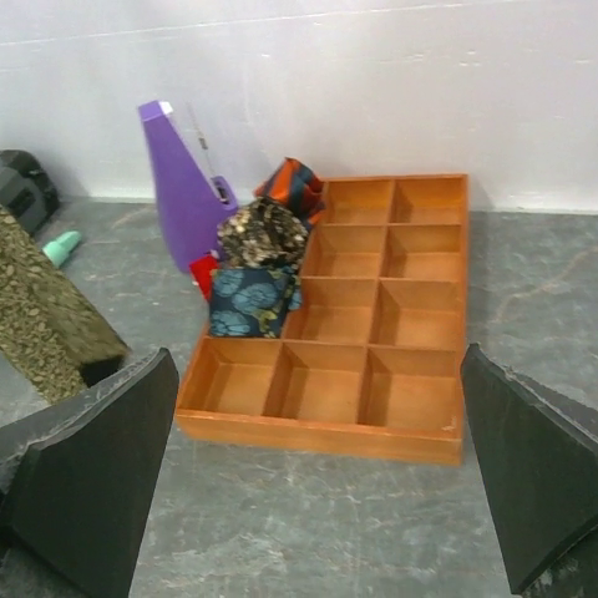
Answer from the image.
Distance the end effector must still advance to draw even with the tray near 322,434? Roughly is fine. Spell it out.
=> twelve centimetres
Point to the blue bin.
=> not in frame
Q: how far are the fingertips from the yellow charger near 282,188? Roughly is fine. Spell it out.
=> yellow charger not visible
